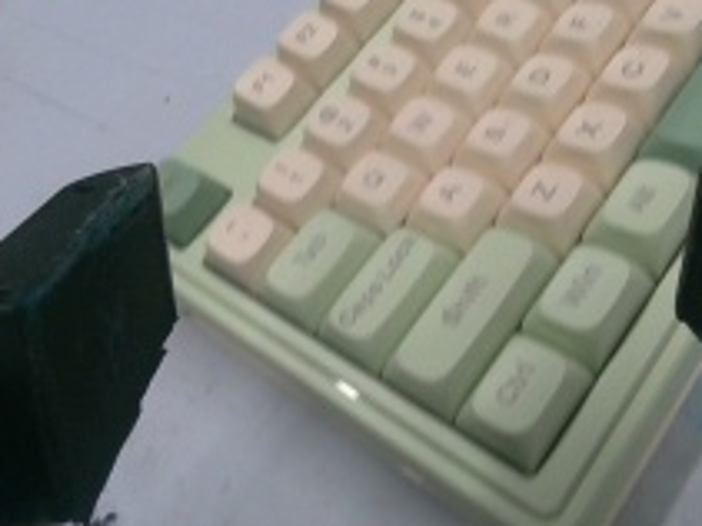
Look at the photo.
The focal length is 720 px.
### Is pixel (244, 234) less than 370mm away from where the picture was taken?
yes

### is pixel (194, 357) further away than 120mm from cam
yes

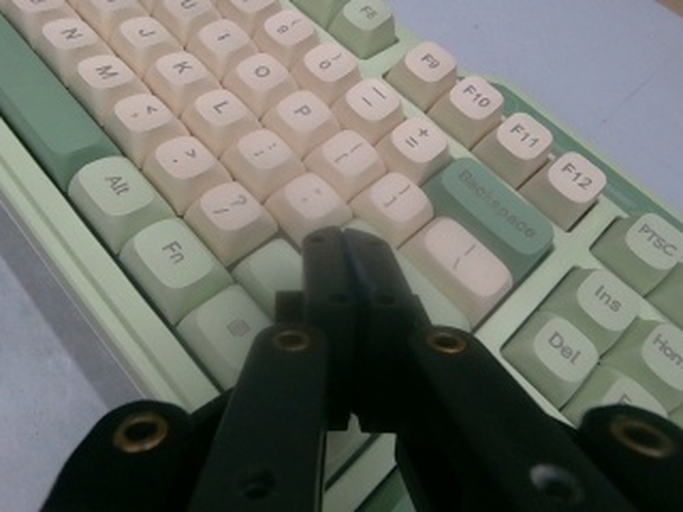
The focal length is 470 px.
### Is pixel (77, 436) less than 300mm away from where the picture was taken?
yes

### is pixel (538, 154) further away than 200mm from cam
no

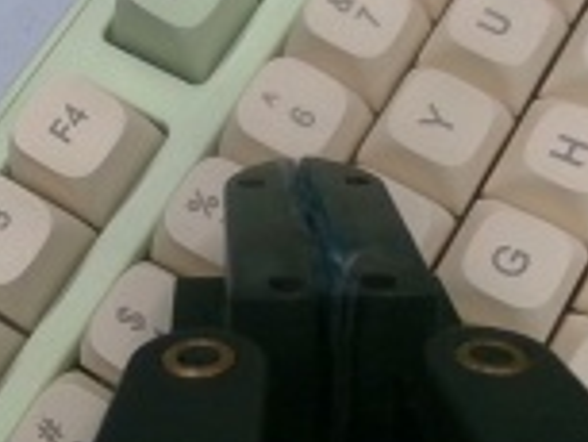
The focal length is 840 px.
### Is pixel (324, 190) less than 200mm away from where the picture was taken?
yes

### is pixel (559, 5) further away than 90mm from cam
yes

